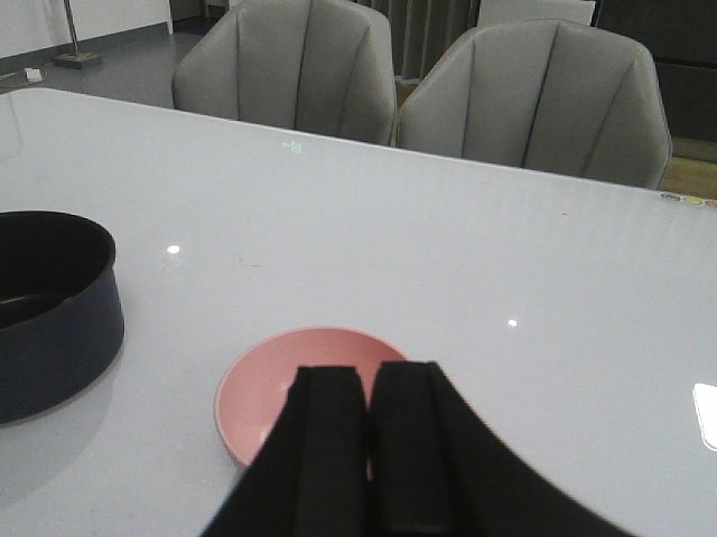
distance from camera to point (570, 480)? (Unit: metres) About 0.376 metres
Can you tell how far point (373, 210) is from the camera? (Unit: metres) About 0.700 metres
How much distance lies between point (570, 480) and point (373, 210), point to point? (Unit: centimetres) About 40.5 centimetres
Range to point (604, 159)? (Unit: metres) About 0.981 metres
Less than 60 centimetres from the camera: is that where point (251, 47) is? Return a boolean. False
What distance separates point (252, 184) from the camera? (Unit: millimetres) About 751 millimetres
